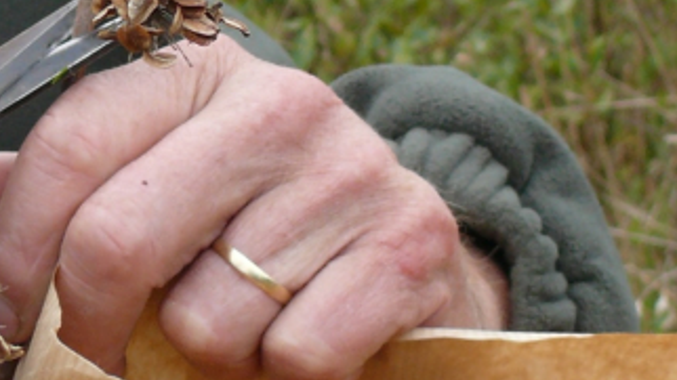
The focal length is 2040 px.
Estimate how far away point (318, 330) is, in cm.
47.2
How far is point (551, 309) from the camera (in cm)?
62.1
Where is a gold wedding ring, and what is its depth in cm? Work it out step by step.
Position in the image: (253, 271)
Edges: (215, 242), (289, 301)
Span in pixels = sqrt((289 - 215)**2 + (301 - 242)**2) = 95 px
Physical span ~ 2.2 cm
Distance = focal length * physical span / span in pixels = 2040 * 2.2 / 95 = 47.2 cm
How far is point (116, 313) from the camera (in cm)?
45.5
